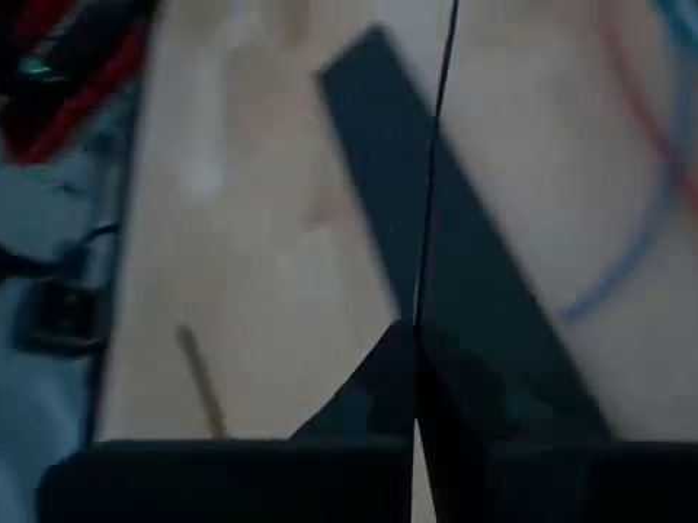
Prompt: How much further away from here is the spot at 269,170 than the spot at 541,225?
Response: 12.4 centimeters

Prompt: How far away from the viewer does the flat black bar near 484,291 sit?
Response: 17.9 centimeters

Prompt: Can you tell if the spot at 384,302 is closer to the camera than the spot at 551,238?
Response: No

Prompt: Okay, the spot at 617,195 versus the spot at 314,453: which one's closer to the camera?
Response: The spot at 314,453

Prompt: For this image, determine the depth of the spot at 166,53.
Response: 49.9 centimeters

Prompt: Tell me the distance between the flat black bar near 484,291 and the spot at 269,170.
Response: 17.3 centimeters

